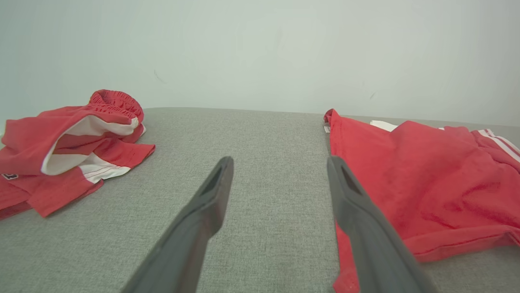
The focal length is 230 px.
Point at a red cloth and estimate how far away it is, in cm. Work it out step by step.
Location: (71, 148)
Endpoints: (39, 114), (68, 202)
Size in the image = √((68 − 39)² + (202 − 114)²) = 93 px
Physical size ≈ 9.1 cm
Distance = focal length × physical size / size in the image = 230 × 9.1 / 93 = 22.5 cm
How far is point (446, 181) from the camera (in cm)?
25.8
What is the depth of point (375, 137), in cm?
33.3
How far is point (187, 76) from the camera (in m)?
0.599
